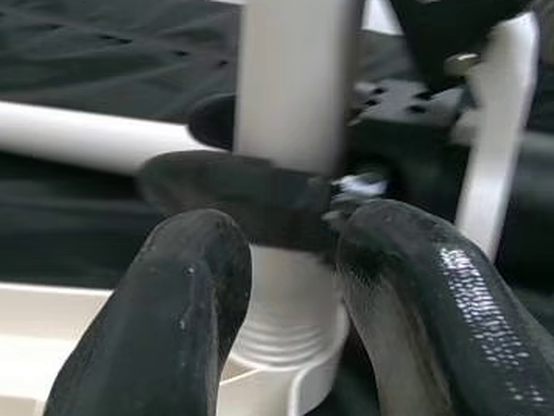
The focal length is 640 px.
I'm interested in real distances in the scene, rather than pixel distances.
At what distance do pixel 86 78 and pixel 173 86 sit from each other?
6.2cm

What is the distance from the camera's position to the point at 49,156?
0.347 metres

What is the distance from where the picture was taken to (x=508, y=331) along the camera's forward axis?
0.210ft

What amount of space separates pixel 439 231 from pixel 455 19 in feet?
0.376

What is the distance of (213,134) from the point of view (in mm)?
235

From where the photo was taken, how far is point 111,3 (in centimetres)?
55.0

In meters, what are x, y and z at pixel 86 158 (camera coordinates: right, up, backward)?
(-0.107, 0.028, -0.346)

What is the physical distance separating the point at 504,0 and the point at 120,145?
0.232m

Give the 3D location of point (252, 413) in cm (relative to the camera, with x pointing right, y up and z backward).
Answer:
(-0.9, -7.3, -22.5)

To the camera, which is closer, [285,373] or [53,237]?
[285,373]

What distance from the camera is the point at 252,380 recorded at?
0.223 m

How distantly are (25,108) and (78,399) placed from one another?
329 mm

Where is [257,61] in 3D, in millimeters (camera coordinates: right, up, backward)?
(-6, 47, -201)

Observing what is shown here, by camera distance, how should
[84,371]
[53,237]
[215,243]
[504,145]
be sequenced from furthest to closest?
[53,237] > [504,145] > [215,243] > [84,371]

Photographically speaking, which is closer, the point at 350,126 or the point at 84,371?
the point at 84,371

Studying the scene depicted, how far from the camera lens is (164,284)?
0.071 metres

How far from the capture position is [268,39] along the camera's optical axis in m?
0.196

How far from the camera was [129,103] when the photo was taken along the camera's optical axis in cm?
41.9

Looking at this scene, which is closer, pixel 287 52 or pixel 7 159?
pixel 287 52

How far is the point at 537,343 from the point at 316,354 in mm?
179

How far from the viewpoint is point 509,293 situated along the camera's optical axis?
7.0cm

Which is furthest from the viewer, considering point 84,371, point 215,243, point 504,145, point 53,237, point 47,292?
point 53,237
